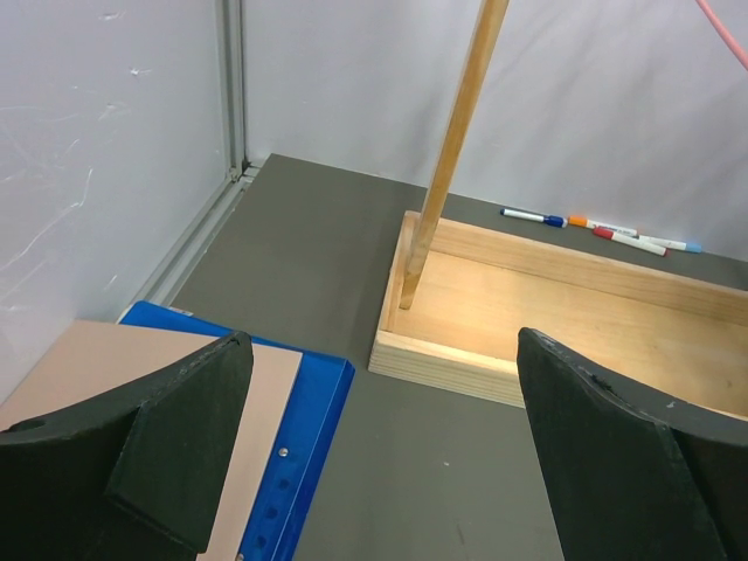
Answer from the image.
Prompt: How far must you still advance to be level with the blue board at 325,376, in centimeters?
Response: About 13.9 centimeters along the axis.

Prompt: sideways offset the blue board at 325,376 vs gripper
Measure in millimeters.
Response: I'd say 57 millimeters left.

